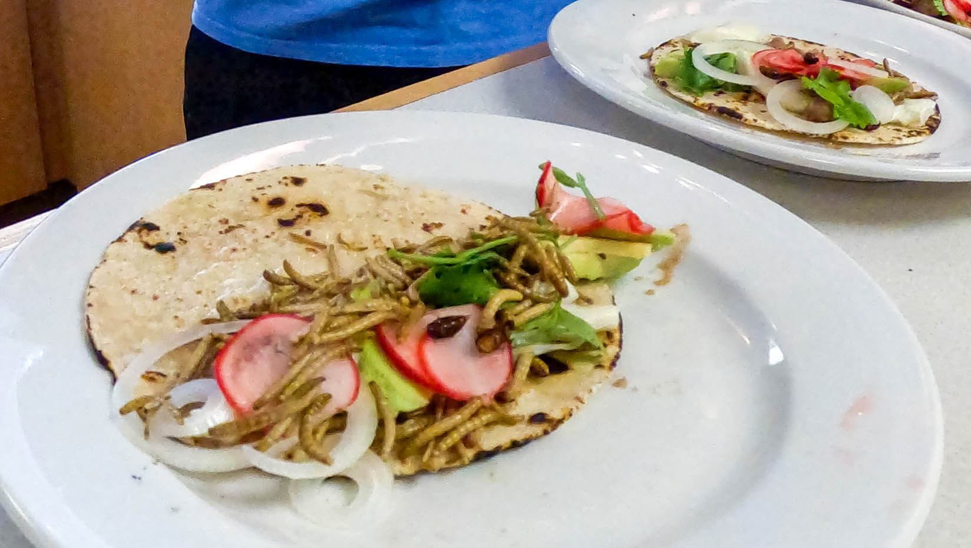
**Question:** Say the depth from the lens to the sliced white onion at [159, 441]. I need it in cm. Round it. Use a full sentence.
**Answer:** The sliced white onion at [159, 441] is at a depth of 28cm.

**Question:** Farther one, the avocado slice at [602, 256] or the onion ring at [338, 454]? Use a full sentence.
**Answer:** Given the avocado slice at [602, 256] and the onion ring at [338, 454], the farther one from the lens is the avocado slice.

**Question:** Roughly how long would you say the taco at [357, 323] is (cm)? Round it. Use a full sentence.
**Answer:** The real-world length of the taco at [357, 323] comes to approximately 17cm.

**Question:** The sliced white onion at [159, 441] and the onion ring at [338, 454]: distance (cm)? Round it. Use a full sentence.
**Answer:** The estimated distance from the onion ring at [338, 454] to the sliced white onion at [159, 441] is 4cm.

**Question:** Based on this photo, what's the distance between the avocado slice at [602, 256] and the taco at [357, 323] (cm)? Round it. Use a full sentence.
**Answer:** As the crow flies, the avocado slice at [602, 256] to the taco at [357, 323] is 9cm.

